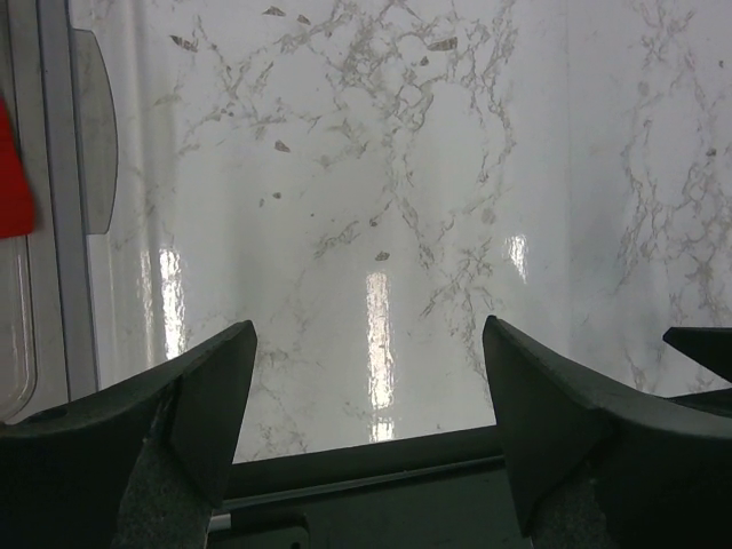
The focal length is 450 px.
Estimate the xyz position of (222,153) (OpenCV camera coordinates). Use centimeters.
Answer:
(-10.0, -8.2, 29.8)

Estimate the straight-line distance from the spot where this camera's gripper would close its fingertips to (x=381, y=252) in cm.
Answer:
18.5

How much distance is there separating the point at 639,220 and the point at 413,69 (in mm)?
242

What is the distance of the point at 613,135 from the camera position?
0.39 m

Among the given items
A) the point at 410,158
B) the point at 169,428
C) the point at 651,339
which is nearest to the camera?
the point at 169,428

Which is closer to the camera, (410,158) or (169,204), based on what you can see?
(169,204)

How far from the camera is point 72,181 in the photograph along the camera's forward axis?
10.77 inches

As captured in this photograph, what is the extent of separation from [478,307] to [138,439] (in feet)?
1.00

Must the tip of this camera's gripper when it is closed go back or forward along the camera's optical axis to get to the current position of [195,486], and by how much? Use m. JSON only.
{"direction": "back", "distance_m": 0.050}

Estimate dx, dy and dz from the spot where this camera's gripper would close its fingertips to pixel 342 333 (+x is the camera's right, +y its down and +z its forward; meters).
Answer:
(-0.020, 0.023, 0.176)

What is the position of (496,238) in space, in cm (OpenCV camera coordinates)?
(10.0, -3.0, 35.7)

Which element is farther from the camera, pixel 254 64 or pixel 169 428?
pixel 254 64

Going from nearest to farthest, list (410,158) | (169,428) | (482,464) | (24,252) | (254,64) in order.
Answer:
(169,428) → (24,252) → (254,64) → (410,158) → (482,464)

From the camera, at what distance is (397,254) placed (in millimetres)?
334

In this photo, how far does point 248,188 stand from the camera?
30.3 cm

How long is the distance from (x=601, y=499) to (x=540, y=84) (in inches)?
14.28

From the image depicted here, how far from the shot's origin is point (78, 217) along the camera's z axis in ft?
0.90

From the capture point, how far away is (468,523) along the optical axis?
355mm

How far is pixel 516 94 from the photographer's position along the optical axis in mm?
357

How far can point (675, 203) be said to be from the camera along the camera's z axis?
407 millimetres

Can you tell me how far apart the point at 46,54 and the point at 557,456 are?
340 mm

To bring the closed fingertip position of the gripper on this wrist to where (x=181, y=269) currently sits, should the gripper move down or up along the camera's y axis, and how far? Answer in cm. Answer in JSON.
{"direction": "up", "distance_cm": 2.3}

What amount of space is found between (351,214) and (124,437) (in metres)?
0.26

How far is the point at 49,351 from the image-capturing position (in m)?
0.27

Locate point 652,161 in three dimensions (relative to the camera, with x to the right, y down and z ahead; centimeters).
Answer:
(25.2, -10.3, 39.8)

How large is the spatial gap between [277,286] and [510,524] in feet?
0.89
